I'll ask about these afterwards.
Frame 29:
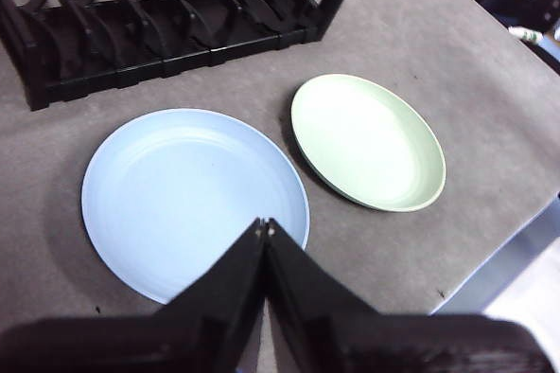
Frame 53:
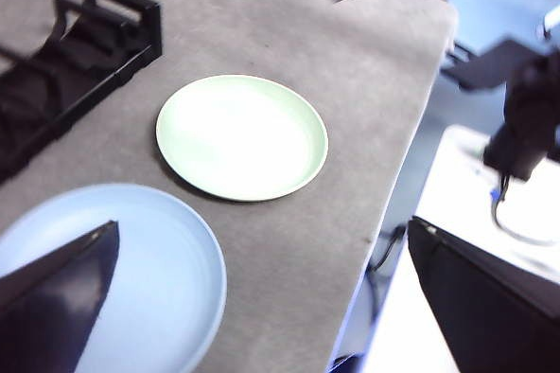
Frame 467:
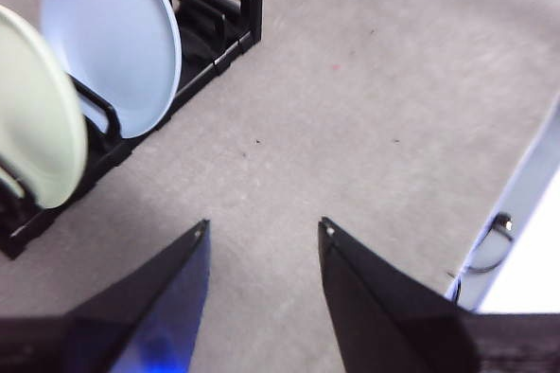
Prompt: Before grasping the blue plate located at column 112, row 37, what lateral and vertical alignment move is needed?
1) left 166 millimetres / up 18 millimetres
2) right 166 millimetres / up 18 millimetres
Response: 1)

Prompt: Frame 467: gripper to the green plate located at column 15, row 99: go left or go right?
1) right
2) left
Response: 2)

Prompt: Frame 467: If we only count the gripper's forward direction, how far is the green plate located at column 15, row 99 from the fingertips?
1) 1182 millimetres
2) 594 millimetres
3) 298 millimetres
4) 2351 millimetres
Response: 3)

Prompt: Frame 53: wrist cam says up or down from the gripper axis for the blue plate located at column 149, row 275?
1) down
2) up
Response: 1)

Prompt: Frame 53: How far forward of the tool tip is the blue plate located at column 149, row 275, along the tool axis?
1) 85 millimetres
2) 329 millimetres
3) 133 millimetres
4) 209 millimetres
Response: 4)

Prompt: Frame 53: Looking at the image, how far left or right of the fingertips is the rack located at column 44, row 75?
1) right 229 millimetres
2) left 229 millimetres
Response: 2)

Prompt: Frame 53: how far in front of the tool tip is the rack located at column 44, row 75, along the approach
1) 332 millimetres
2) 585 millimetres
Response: 1)

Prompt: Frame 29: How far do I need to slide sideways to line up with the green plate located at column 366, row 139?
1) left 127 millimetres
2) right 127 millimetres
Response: 2)

